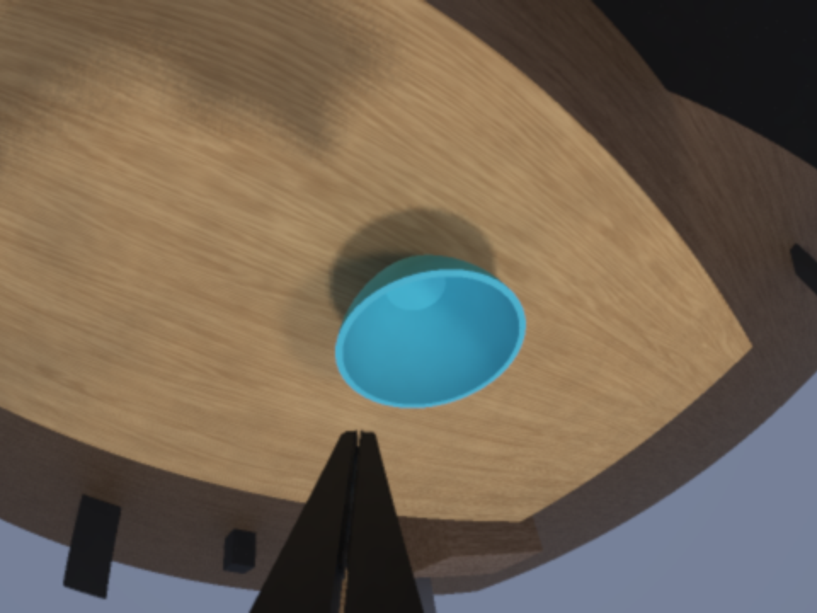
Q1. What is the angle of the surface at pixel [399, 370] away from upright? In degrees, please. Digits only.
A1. 26

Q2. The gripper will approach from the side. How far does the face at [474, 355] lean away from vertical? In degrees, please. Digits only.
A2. 24

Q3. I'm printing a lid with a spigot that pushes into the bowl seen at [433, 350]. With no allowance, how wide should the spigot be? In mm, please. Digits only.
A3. 117

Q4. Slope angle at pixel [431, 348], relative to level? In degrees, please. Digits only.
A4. 59

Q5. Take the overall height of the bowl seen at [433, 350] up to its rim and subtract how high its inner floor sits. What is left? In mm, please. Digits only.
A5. 67

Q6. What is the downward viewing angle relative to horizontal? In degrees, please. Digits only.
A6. 49

